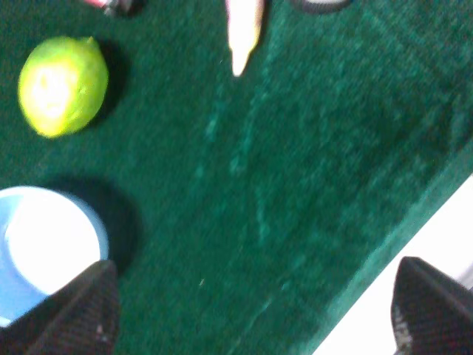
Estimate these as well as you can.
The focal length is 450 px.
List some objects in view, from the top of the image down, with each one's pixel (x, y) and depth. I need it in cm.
1. yellow pink marker: [244, 17]; 38.7 cm
2. green apple: [63, 83]; 35.5 cm
3. light blue cup: [48, 237]; 40.3 cm

